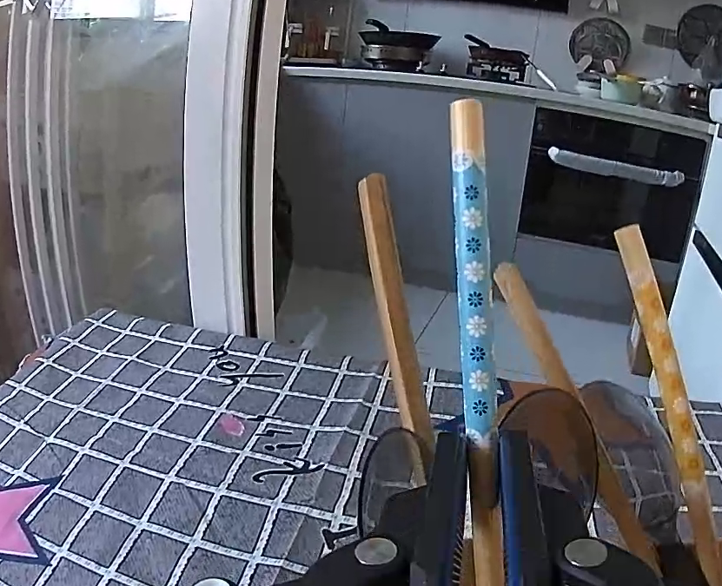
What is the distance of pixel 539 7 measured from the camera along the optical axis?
190.7 cm

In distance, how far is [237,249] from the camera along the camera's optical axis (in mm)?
496

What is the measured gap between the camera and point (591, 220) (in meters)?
1.693

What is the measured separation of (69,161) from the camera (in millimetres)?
605

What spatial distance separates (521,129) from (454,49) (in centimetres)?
64.0

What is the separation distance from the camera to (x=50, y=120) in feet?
1.883

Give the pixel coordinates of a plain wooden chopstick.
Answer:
(394,307)

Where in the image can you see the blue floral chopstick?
(473, 273)

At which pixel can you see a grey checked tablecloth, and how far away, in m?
[72, 464], 0.331 m

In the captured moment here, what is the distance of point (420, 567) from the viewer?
3.01 inches

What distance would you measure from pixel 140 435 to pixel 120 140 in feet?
1.262

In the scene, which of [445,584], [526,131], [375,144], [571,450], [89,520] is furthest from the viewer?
[375,144]

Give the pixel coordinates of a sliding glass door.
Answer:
(89, 82)

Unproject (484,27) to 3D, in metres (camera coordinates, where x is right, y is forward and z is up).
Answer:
(0.470, 2.034, 1.132)

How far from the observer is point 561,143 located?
1640 mm

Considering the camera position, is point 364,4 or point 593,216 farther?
point 364,4

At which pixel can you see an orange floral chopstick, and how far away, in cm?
(667, 377), 13.0 cm

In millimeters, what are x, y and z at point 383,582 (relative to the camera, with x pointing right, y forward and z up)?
(2, 74, -44)

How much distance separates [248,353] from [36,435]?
0.208 m

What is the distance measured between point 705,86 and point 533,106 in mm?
868

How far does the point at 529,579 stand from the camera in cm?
7.1

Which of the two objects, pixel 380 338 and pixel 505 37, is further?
pixel 505 37
